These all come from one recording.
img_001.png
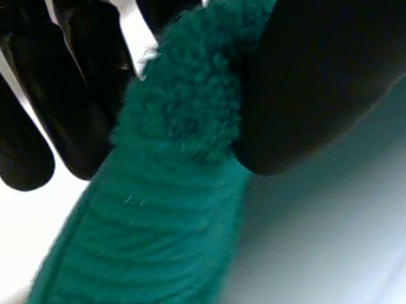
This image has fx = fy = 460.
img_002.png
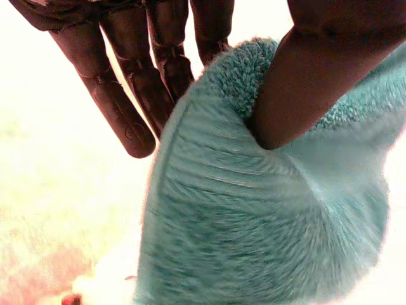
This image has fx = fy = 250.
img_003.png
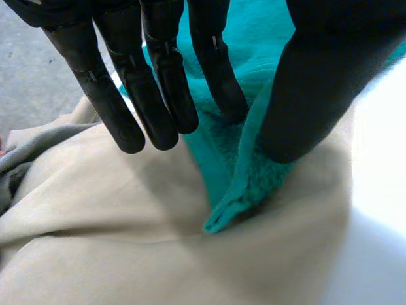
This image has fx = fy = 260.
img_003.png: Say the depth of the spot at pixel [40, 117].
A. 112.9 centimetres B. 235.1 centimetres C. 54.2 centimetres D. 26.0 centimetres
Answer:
C
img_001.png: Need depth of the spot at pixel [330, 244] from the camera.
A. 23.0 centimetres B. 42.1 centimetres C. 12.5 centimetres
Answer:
A
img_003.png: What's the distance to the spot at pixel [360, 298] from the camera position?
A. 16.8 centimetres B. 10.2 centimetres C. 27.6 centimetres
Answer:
B
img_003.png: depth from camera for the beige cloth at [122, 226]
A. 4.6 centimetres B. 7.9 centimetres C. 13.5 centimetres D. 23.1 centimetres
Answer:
C
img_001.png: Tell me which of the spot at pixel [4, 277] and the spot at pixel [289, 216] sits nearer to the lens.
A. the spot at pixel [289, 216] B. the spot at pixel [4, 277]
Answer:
A
